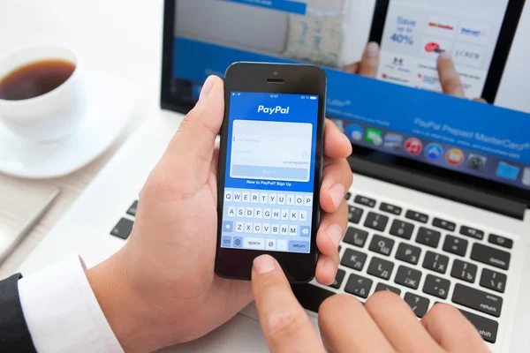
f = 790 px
the keyboard key seen at (478, 300) distance from viewpoint: 47.2 cm.
camera-to-smartphone seen at (270, 168) distance: 45.4 cm.
greater camera distance (the point at (105, 127), the point at (268, 245)): The point at (105, 127).
the point at (442, 44) observed depth: 49.6 cm.
the laptop keyboard camera depth: 48.8 cm.
the point at (230, 37) distance from lens: 54.1 cm.
